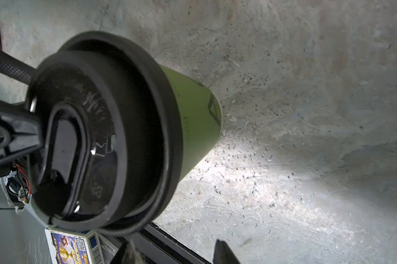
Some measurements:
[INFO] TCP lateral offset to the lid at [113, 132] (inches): left by 0.8
